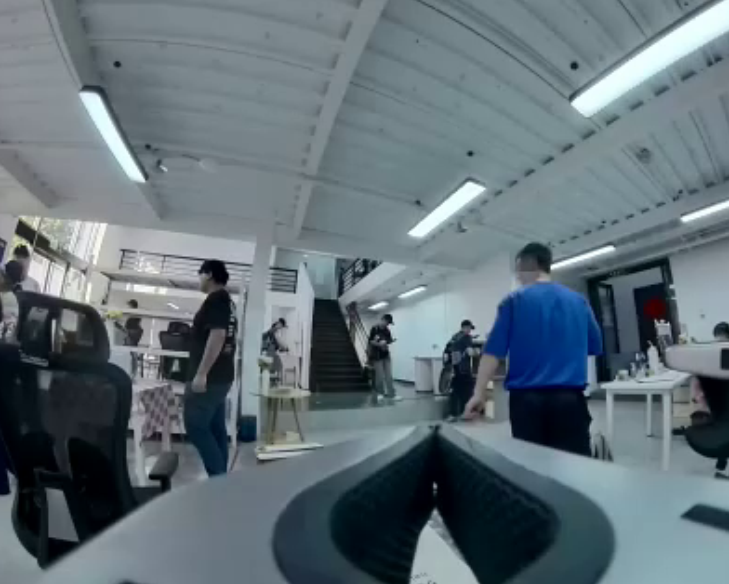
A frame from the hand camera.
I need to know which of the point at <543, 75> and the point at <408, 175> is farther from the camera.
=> the point at <408, 175>
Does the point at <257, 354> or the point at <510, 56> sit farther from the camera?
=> the point at <257, 354>
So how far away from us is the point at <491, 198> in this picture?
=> 2.90 meters
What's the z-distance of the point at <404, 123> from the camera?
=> 2.05 meters
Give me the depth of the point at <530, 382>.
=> 1.07 meters
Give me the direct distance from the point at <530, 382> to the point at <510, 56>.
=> 1.95 meters
